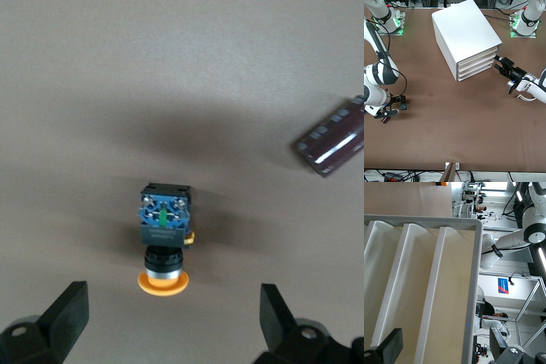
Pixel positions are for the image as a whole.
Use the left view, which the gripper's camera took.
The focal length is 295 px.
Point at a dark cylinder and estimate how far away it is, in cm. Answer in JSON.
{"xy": [342, 136], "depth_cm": 18.4}
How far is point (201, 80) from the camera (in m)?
0.202
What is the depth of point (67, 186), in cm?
23.0
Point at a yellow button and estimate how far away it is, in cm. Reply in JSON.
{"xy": [163, 236], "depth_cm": 20.8}
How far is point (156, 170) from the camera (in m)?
0.223
